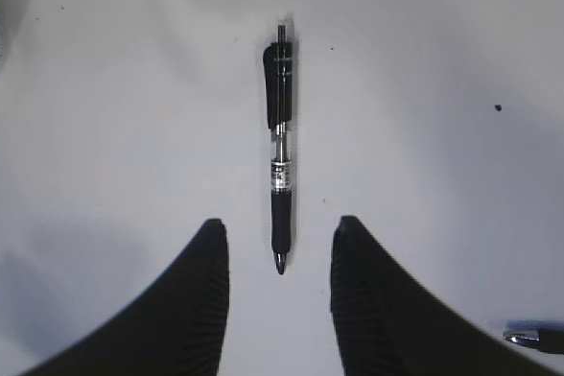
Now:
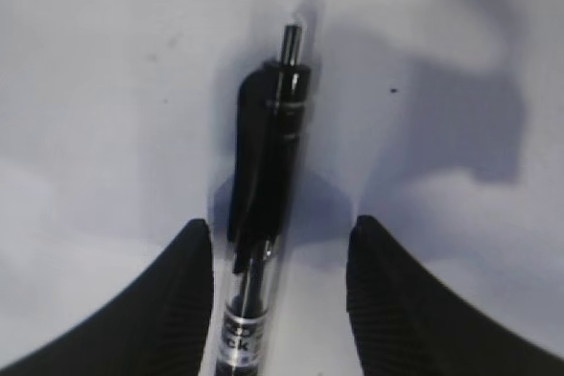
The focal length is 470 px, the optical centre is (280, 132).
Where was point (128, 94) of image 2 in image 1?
[220, 66]
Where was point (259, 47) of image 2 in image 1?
[271, 37]
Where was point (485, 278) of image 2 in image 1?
[392, 135]
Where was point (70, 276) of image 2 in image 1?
[204, 157]
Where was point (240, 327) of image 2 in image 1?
[277, 167]
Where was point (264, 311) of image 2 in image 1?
[288, 160]
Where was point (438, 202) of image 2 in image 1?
[361, 98]
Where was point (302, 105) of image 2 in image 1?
[290, 59]
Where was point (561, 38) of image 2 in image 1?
[397, 13]
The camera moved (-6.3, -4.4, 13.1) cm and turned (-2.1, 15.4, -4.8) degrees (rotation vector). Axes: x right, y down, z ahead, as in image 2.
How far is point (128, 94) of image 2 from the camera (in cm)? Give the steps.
Same point in image 1: (220, 66)
Lens distortion: small
Without the rotation = (220, 66) rotated by (2.1, -15.4, 4.8) degrees = (90, 32)
Parallax in y = 32 - 94 = -62 px
Pixels from centre = 32 - 132 = -100 px
Depth = (focal length · move down - pixels from centre · move ahead) / parallax = (470 · (-4.4) - (-100) · 13.1) / (-62) = (-2068 - (-1310)) / (-62) = -758 / (-62) = 12.2 cm
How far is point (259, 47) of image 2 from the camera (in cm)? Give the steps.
Same point in image 1: (271, 37)
Lens distortion: small
Without the rotation = (271, 37) rotated by (2.1, -15.4, 4.8) degrees = (150, 9)
Parallax in x = 150 - 259 = -109 px
Pixels from centre = 150 - 280 = -130 px
Depth = (focal length · move right - pixels from centre · move ahead) / parallax = (470 · (-6.3) - (-130) · 13.1) / (-109) = (-2961 - (-1703)) / (-109) = -1258 / (-109) = 11.5 cm
